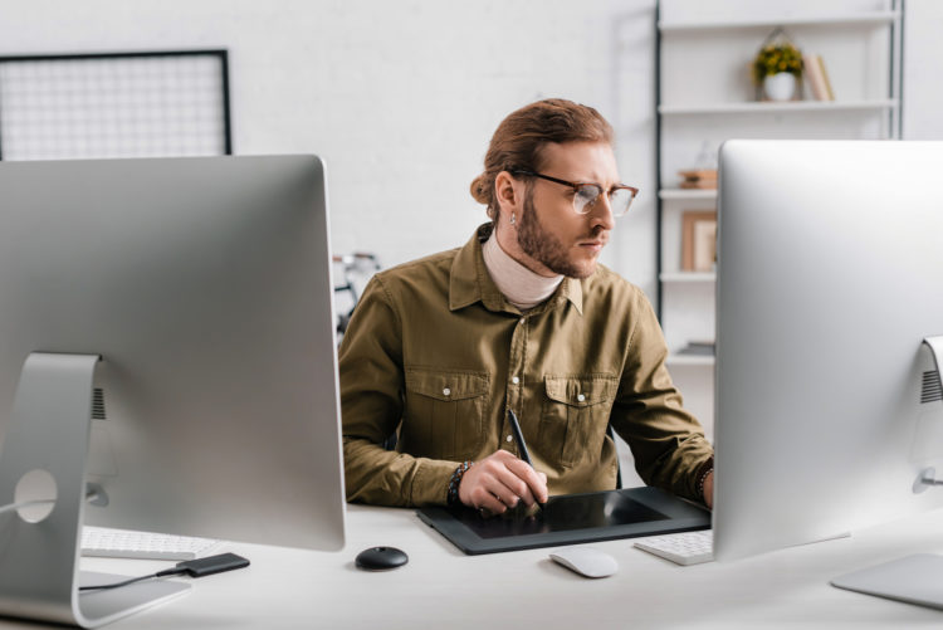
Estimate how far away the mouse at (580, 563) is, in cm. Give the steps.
Endpoints: (549, 556), (618, 569)
True span: about 9.1 cm
Span in pixels = sqrt((618 - 549)^2 + (569 - 556)^2) = 70 px
Focal length: about 1310 px
Distance = focal length * true span / span in pixels = 1310 * 9.1 / 70 = 170.3 cm
